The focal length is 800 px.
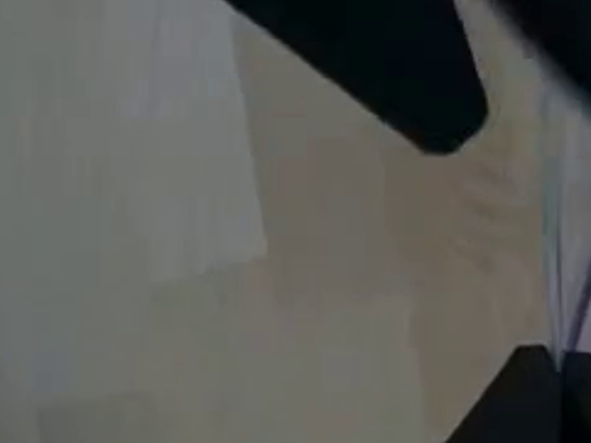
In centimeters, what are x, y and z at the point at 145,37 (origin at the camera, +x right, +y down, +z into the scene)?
(-5.0, -6.4, 29.7)

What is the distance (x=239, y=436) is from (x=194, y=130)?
0.104m

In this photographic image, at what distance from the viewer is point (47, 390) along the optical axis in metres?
0.288

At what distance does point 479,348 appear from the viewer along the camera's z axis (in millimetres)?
250

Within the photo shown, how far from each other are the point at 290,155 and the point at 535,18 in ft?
0.676

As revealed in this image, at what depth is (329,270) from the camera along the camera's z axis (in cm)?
26.7

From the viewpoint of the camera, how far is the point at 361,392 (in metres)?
0.258

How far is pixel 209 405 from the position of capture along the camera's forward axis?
10.70 inches

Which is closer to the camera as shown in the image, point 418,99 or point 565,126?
point 418,99

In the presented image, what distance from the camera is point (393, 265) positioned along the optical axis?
10.30 inches

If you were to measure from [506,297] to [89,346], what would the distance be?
141 mm

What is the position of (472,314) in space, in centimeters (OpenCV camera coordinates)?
(5.7, 3.0, 25.2)

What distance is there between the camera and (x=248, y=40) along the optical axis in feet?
0.940

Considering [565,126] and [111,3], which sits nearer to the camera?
[565,126]

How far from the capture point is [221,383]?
0.272 m

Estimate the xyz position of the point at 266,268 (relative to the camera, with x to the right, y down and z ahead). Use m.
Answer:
(-0.008, 0.016, 0.273)

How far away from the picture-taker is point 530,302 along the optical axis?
0.248m

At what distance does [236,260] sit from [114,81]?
0.078 m

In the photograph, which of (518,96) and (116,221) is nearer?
(518,96)

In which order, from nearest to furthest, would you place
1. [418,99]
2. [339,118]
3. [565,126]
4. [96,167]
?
[418,99] → [565,126] → [339,118] → [96,167]

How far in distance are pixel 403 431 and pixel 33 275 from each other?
0.138 m

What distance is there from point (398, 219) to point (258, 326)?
0.191 feet

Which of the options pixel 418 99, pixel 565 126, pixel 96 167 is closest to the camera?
pixel 418 99
